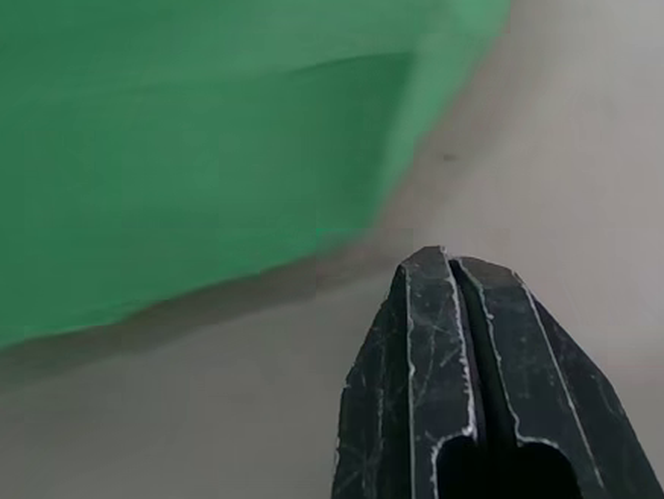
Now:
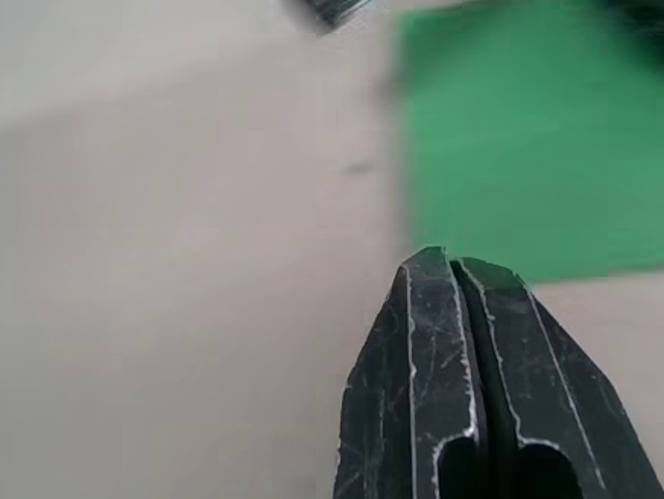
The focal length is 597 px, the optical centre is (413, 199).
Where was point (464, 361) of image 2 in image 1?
on the gripper
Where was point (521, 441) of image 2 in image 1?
on the gripper
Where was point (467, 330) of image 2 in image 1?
on the gripper
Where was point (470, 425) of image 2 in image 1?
on the gripper
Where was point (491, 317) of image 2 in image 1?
on the gripper
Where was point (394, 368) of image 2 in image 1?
on the gripper
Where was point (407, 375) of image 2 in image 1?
on the gripper
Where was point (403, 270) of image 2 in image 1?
on the gripper
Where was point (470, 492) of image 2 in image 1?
on the gripper
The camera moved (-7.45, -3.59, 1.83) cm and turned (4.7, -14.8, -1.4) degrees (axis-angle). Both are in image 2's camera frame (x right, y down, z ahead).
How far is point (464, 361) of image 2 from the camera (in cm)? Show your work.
Same point in image 1: it moves with the camera, so can't triangulate
Depth by eye ≈ 6.6 cm
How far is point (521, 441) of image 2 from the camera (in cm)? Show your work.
Same point in image 1: it moves with the camera, so can't triangulate
Depth by eye ≈ 5.8 cm
